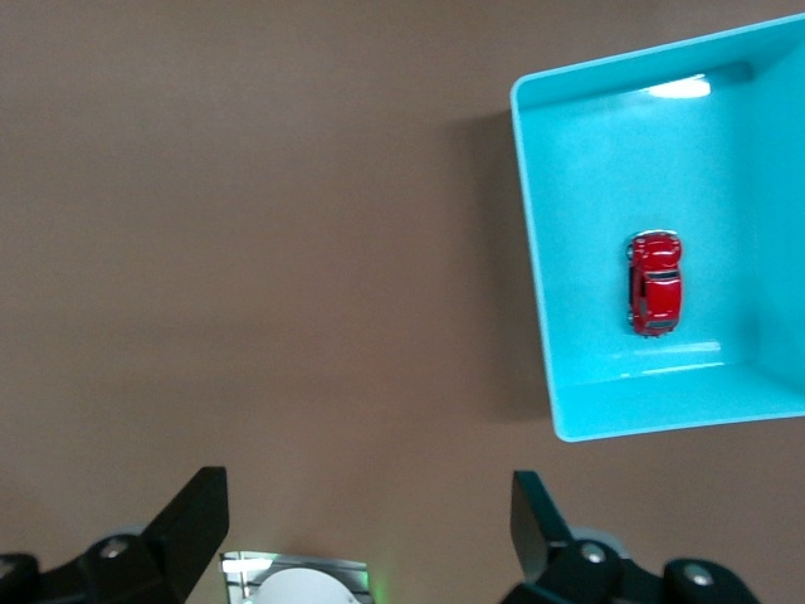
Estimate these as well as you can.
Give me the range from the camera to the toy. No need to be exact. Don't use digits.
four hundred seventy-four millimetres
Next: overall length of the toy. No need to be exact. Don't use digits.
one hundred five millimetres
